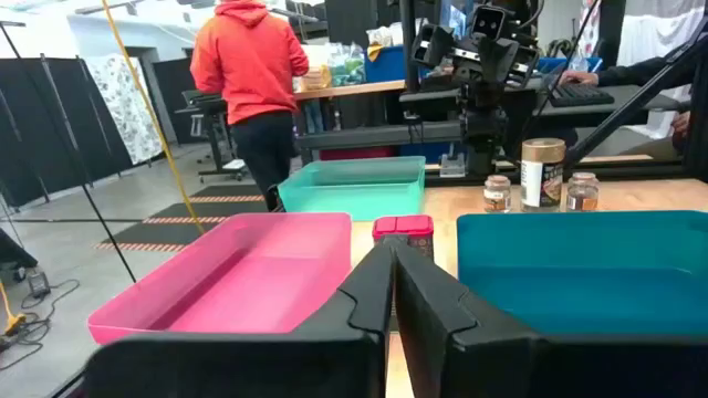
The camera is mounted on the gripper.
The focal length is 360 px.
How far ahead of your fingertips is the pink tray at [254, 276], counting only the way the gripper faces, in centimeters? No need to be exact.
32
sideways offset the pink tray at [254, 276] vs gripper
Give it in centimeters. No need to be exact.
15 left
